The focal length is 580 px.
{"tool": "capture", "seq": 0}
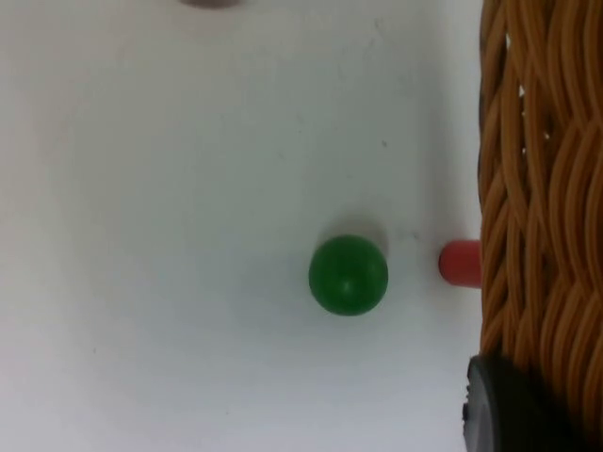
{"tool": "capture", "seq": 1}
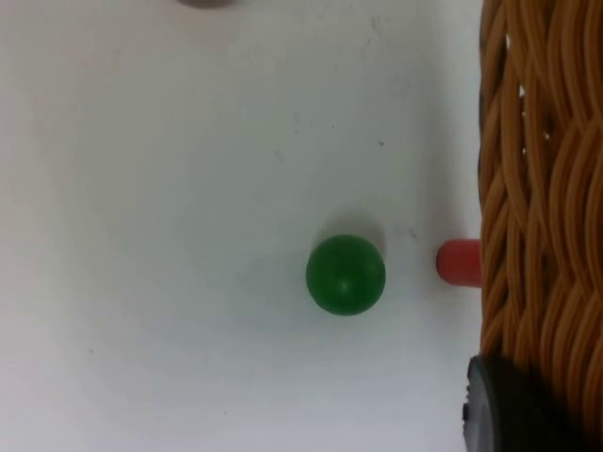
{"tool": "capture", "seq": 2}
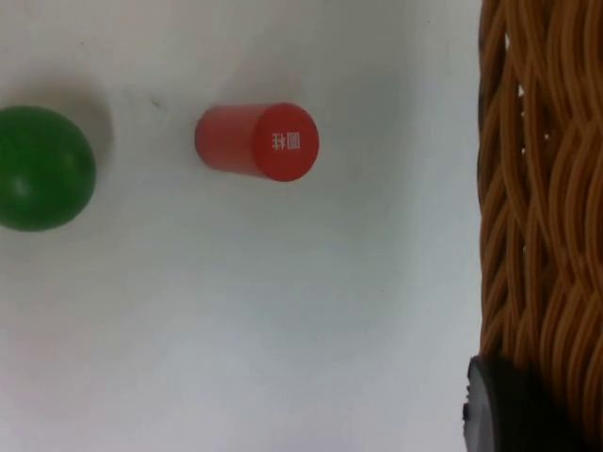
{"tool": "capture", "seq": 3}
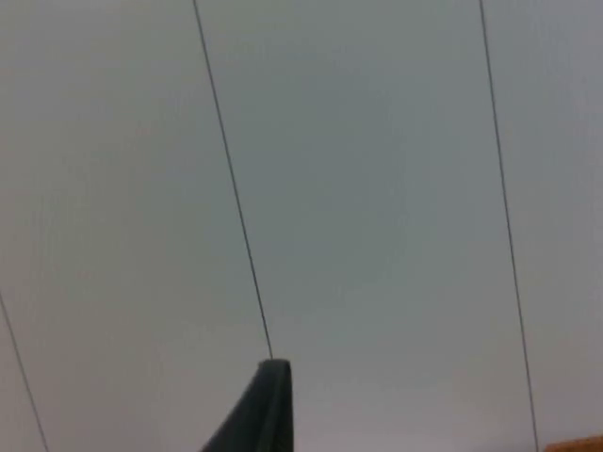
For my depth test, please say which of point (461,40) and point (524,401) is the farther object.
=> Point (524,401).
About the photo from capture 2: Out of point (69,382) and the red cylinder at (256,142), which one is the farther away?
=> Point (69,382).
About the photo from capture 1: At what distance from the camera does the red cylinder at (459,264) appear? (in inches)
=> About 13.2 in.
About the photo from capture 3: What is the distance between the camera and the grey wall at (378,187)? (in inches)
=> About 29.9 in.
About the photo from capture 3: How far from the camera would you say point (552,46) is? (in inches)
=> About 29.6 in.
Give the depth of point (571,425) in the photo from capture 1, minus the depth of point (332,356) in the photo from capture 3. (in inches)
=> -27.1 in.
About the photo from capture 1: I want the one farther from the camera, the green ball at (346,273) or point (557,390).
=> The green ball at (346,273).
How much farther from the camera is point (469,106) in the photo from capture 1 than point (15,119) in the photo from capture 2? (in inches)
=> 6.8 in.
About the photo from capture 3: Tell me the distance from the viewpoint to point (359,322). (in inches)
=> About 31.3 in.
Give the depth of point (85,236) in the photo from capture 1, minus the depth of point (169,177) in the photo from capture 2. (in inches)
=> 1.5 in.
